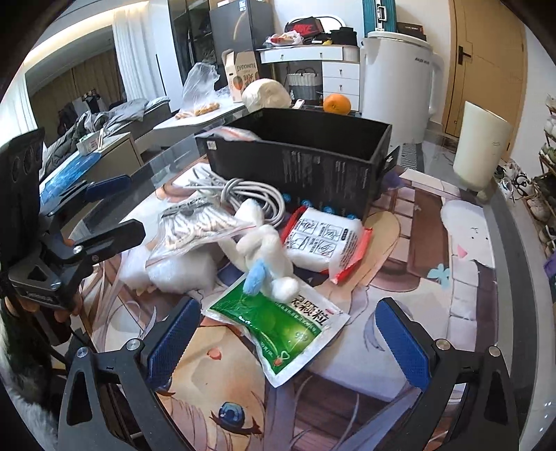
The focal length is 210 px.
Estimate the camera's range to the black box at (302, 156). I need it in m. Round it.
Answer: 0.16 m
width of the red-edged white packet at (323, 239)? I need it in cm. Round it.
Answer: 5 cm
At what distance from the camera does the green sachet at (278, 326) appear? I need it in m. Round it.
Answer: 0.12 m
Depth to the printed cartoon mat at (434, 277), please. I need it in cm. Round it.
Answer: 15 cm
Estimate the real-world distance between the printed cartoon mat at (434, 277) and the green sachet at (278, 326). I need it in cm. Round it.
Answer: 13 cm
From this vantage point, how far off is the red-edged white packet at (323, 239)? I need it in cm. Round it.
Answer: 15 cm
